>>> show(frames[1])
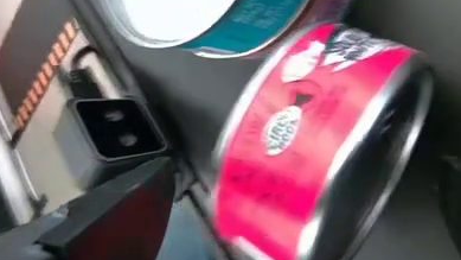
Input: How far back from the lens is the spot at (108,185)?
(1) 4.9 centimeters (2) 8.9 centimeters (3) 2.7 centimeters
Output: (2) 8.9 centimeters
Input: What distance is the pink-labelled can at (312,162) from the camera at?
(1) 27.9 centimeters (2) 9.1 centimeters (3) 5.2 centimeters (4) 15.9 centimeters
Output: (2) 9.1 centimeters
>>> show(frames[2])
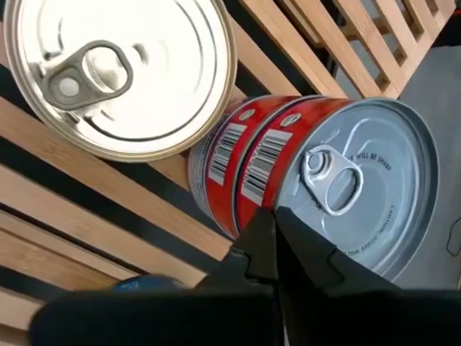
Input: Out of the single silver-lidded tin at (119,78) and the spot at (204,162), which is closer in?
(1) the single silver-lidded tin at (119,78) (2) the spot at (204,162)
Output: (1) the single silver-lidded tin at (119,78)
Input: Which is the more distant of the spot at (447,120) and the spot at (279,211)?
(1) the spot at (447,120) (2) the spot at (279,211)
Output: (1) the spot at (447,120)
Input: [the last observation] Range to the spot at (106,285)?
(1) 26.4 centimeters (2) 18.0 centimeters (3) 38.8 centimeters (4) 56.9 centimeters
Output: (2) 18.0 centimeters
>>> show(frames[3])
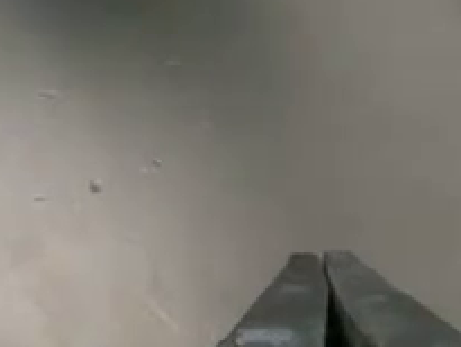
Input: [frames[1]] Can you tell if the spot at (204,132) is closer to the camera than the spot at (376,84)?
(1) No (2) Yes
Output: (1) No
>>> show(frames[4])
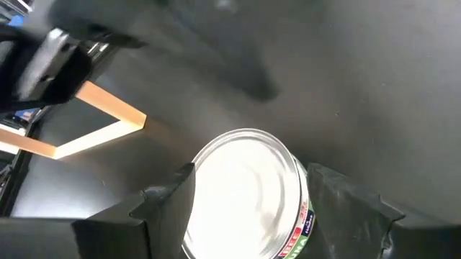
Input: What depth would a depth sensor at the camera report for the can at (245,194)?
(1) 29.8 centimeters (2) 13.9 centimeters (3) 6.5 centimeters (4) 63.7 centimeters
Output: (2) 13.9 centimeters
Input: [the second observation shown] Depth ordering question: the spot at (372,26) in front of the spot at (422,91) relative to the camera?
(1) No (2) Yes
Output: (2) Yes
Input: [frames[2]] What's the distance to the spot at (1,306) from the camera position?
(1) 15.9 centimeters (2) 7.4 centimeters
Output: (1) 15.9 centimeters
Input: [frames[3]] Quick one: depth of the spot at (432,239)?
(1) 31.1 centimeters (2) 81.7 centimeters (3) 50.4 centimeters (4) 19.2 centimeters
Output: (4) 19.2 centimeters
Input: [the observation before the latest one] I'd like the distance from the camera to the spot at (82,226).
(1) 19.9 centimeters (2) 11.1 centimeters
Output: (1) 19.9 centimeters
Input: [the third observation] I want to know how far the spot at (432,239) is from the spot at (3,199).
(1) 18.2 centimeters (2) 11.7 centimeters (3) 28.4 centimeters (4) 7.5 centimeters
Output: (2) 11.7 centimeters
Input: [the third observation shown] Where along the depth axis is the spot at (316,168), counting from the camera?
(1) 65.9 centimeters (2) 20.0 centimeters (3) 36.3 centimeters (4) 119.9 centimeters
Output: (2) 20.0 centimeters
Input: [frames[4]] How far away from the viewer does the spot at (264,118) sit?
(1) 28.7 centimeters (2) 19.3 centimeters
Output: (2) 19.3 centimeters
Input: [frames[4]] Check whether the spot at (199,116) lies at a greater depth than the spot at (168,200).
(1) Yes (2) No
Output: (1) Yes
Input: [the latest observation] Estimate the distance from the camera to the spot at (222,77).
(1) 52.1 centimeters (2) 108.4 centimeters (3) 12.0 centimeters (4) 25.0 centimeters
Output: (4) 25.0 centimeters
